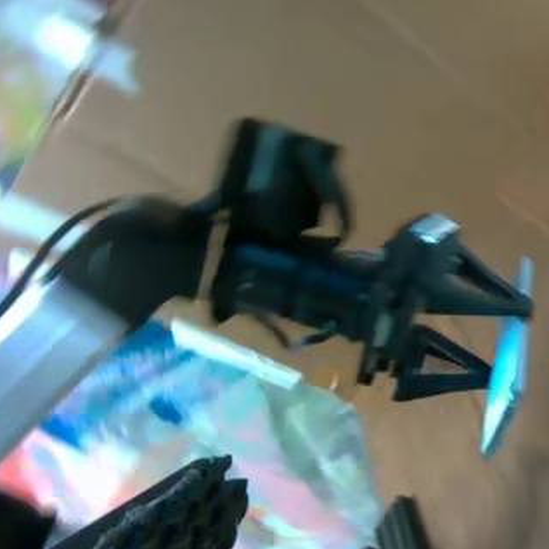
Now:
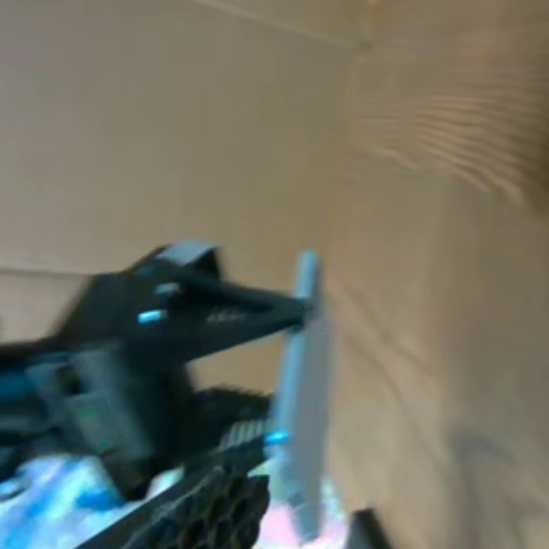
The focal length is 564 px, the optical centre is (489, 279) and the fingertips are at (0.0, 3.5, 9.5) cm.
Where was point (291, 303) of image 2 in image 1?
[524, 299]
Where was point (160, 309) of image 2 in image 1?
[453, 273]
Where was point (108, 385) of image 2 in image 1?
[415, 307]
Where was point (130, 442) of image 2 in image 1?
[397, 348]
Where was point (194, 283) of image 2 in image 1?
[471, 262]
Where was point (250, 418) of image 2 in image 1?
[445, 356]
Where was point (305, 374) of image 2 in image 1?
[528, 352]
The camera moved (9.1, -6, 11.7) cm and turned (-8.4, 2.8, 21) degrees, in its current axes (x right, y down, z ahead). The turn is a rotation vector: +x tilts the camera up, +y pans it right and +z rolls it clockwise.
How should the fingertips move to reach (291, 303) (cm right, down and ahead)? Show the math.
In image 1: (524, 299)
Lens distortion: small
Corrected for the turn = (524, 299) rotated by (8.4, -2.8, -21) degrees = (487, 209)
Shift in x = 487 - 291 = 196 px
Pixels from centre = 487 - 489 = -2 px
Depth = (focal length × move right - pixels from centre × move ahead) / shift = (564 × 9.1 - (-2) × 11.7) / 196 = (5132.4 - (-23.4)) / 196 = 5155.8 / 196 = 26.3 cm
Right of the camera = (x - centre x) × depth / focal length = (291 - 489) × 26.3 / 564 = -9.2 cm
Down from the camera = (y - centre y) × depth / focal length = (303 - 279) × 26.3 / 564 = 1.1 cm
Offset = (right, down, depth) - fingertips = (-9.2, 1.1, 26.3) - (0.0, 3.5, 9.5) = (-9.2, -2.4, 16.8) cm
Would the fingertips close on that exact spot? no
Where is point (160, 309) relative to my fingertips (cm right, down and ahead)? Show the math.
In image 1: (453, 273)
Lens distortion: small
Corrected for the turn = (453, 273) rotated by (8.4, -2.8, -21) degrees = (410, 210)
Shift in x = 410 - 160 = 250 px
Pixels from centre = 410 - 489 = -79 px
Depth = (focal length × move right - pixels from centre × move ahead) / shift = (564 × 9.1 - (-79) × 11.7) / 250 = (5132.4 - (-924.3)) / 250 = 6056.7 / 250 = 24.2 cm
Right of the camera ≈ -14.3 cm
Down from the camera ≈ 1.3 cm
Offset = (right, down, depth) - fingertips = (-14.3, 1.3, 24.2) - (0.0, 3.5, 9.5) = (-14.3, -2.2, 14.7) cm
Would the fingertips close on that exact spot? no
